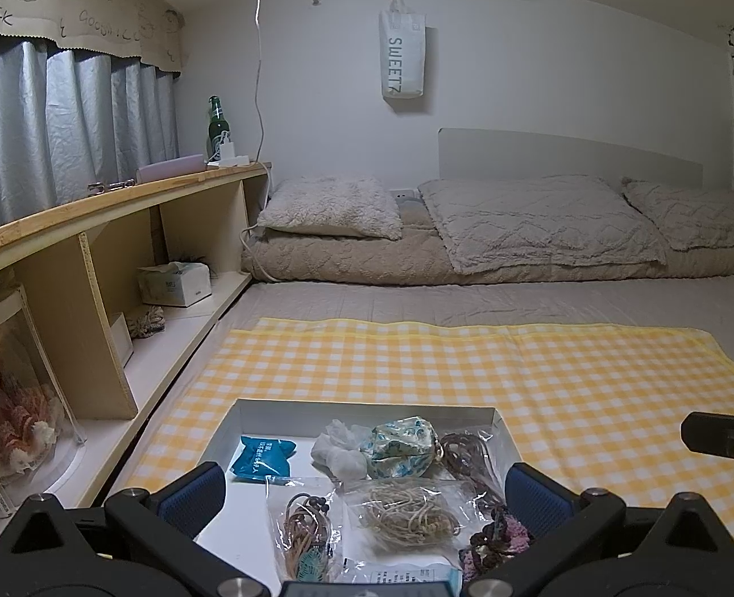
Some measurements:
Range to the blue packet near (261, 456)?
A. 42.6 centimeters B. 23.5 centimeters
A. 42.6 centimeters
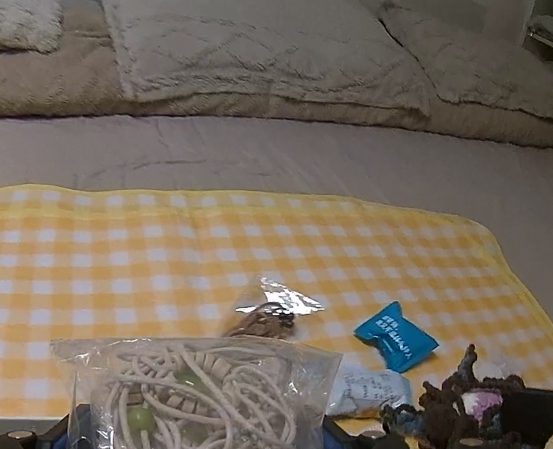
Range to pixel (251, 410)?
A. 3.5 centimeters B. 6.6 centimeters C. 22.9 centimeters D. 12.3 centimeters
D. 12.3 centimeters
